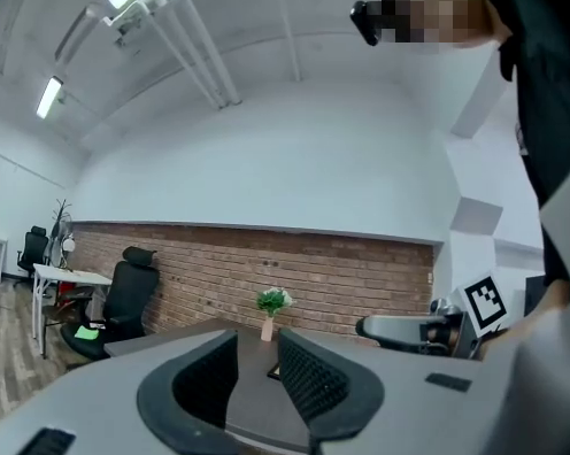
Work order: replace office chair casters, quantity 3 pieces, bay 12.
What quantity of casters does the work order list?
3 pieces
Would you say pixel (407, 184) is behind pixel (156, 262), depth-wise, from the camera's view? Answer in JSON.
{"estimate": false}
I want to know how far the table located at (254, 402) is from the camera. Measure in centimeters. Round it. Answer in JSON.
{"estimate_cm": 31}
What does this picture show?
It shows a wide-angle view from a gripper over a grey table in an office-like room, with a vase of flowers, a black office chair and a person at the right edge.
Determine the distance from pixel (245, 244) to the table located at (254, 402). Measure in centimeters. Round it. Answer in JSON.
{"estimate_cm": 101}
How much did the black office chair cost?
The photo can't show what the chair cost.
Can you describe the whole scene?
Two dark gripper fingers reach over a grey tabletop, with a small vase of green and white flowers beyond them and another gripper-like device with a black-and-white square marker to the right. Behind the table is a wall with brick below and white above, and black office chairs and a white desk stand on the left. Part of a person in dark clothing is visible at the right edge, and lights and pipes run along the ceiling.
